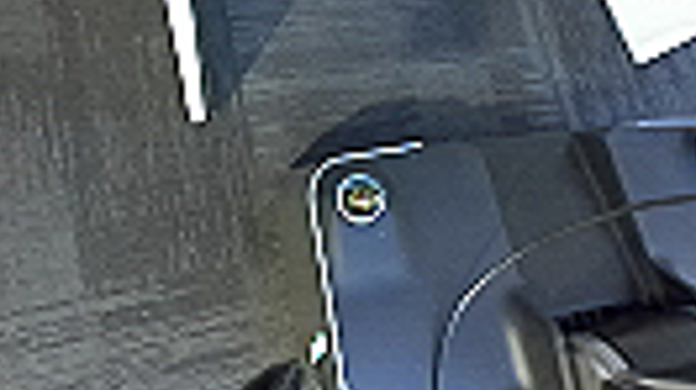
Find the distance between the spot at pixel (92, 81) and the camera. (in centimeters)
Approximately 73.8 cm
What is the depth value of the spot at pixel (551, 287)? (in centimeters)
Approximately 57.9 cm
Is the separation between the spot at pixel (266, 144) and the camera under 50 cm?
Nope
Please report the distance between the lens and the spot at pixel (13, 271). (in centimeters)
Approximately 67.2 cm
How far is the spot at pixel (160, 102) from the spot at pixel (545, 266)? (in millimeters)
Approximately 621 mm
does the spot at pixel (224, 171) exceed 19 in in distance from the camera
Yep
